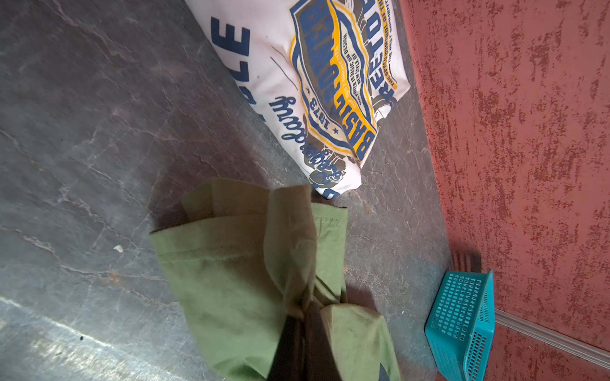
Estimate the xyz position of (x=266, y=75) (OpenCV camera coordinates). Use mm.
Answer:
(-31, -87, 178)

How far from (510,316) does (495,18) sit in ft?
2.978

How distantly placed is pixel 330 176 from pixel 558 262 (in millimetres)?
674

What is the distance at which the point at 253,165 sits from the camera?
0.707 ft

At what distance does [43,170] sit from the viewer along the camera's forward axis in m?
0.126

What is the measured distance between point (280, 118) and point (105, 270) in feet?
0.547

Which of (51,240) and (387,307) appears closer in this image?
(51,240)

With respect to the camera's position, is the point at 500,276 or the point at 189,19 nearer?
the point at 189,19

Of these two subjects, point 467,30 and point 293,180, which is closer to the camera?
point 293,180

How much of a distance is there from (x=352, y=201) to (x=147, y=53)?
0.901 ft

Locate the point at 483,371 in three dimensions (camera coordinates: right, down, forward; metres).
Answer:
(0.571, 0.542, 0.705)

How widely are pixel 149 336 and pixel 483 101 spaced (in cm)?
57.6

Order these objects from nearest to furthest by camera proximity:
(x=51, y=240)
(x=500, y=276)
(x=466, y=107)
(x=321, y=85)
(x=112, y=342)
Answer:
(x=51, y=240) → (x=112, y=342) → (x=321, y=85) → (x=466, y=107) → (x=500, y=276)

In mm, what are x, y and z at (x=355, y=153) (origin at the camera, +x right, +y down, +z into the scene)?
(63, -43, 272)

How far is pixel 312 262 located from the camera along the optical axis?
0.310 feet

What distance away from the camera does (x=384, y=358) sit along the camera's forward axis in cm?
39.7

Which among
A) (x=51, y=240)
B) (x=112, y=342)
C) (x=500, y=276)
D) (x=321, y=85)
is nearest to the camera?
(x=51, y=240)

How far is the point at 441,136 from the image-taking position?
50.5cm

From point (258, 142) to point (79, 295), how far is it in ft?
0.548

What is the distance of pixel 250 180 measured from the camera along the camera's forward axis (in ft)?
0.705

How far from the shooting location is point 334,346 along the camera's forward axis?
29.3 cm

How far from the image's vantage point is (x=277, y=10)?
0.167 m

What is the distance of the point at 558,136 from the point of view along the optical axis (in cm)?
37.7
